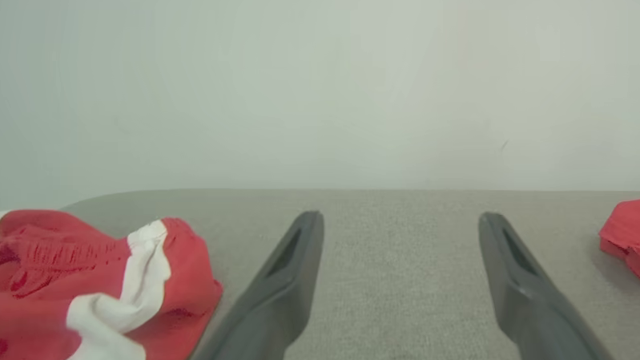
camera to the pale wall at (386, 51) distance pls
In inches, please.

21.7

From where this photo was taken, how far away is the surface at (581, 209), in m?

0.381

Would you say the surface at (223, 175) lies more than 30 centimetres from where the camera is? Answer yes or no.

yes

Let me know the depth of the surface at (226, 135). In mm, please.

617

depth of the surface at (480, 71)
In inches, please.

21.6

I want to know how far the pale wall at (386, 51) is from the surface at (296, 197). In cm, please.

26.5

